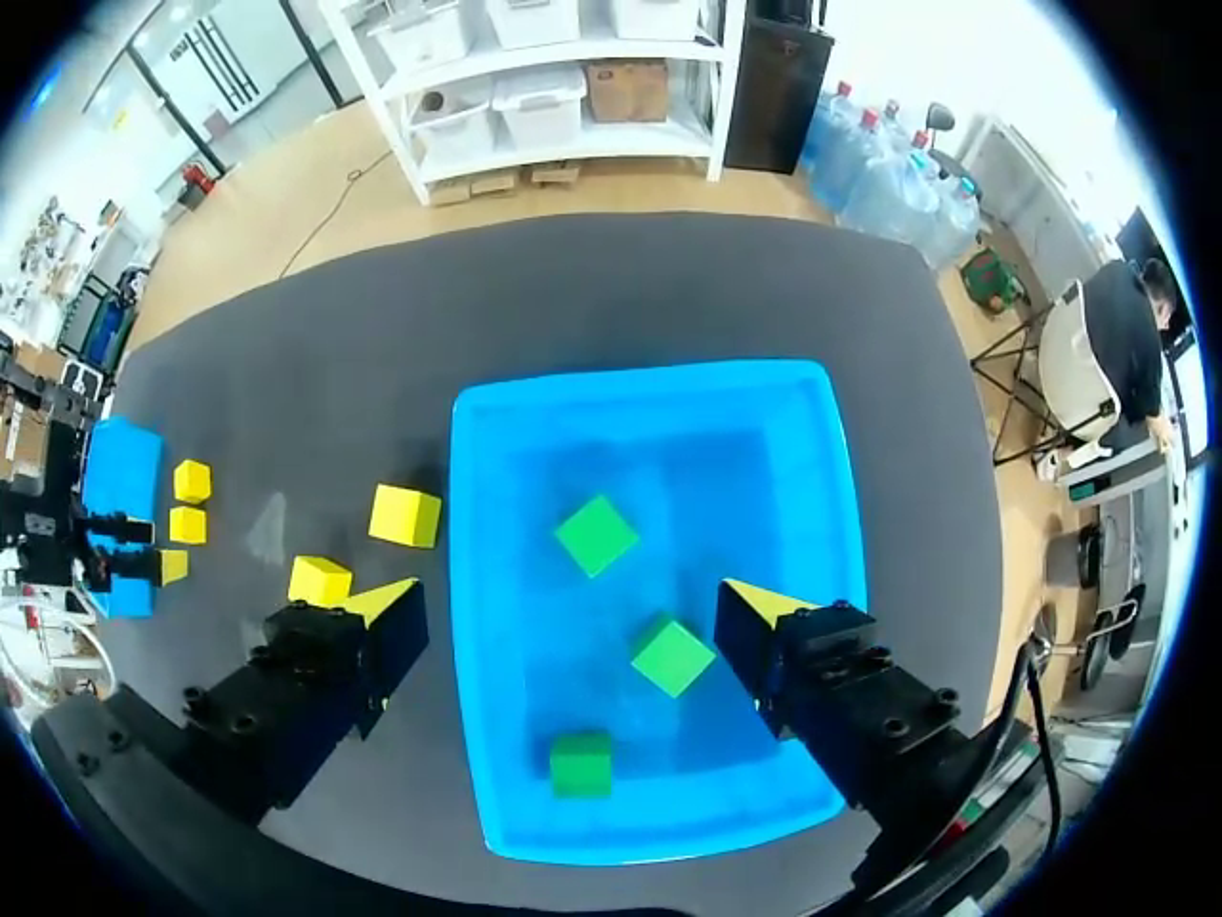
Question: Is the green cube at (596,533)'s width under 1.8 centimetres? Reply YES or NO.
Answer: NO

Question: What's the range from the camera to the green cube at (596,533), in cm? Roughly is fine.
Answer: Looks like 18 centimetres.

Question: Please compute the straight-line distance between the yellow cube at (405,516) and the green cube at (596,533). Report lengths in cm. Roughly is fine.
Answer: About 10 centimetres apart.

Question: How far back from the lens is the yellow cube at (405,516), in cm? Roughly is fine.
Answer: Depth: 20 centimetres.

